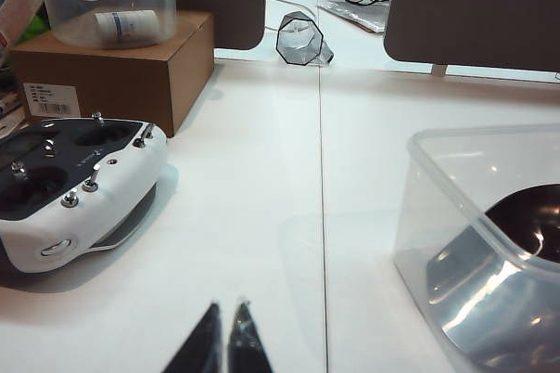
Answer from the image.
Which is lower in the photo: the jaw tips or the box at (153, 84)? the jaw tips
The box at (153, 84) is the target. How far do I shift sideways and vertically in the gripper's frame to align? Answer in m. left by 0.122 m and down by 0.079 m
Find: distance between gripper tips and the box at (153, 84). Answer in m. 0.396 m
